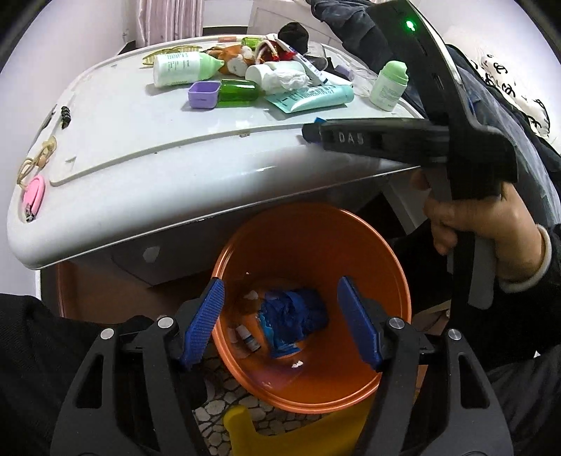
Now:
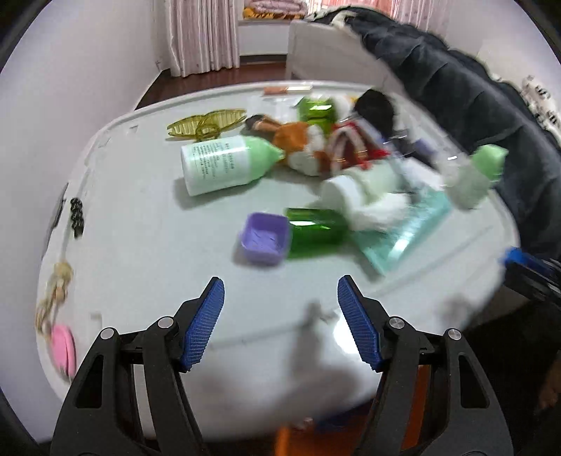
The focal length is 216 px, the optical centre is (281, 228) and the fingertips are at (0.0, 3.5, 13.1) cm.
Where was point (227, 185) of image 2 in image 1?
[183, 80]
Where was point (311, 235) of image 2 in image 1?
[235, 90]
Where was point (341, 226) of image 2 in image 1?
[259, 91]
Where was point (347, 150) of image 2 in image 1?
[265, 53]
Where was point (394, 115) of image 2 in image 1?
[305, 36]
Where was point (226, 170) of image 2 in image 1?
[184, 67]
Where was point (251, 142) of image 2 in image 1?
[203, 55]
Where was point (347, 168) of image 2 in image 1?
[264, 62]
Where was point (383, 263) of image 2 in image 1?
[288, 107]
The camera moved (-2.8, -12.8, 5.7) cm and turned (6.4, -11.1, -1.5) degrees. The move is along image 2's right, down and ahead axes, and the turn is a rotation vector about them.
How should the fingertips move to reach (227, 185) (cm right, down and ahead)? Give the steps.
In image 1: (183, 80)
Lens distortion: too large to triangulate
Estimated depth ≈ 18.2 cm
Right of the camera ≈ -4.7 cm
Down from the camera ≈ -3.7 cm
From the fingertips = (right, down, depth) - fingertips = (-4.7, -3.7, 18.2) - (0.0, 3.5, 13.1) = (-4.7, -7.2, 5.1) cm
Between the fingers? no
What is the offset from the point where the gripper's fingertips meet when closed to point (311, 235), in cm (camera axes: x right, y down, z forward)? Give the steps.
In image 1: (235, 90)
Lens distortion: too large to triangulate
Estimated depth ≈ 15.1 cm
Right of the camera = (x - centre x) · depth / focal length = (311 - 281) · 15.1 / 216 = 2.1 cm
Down from the camera = (y - centre y) · depth / focal length = (235 - 228) · 15.1 / 216 = 0.5 cm
From the fingertips = (right, down, depth) - fingertips = (2.1, 0.5, 15.1) - (0.0, 3.5, 13.1) = (2.1, -3.0, 2.0) cm
Between the fingers? no
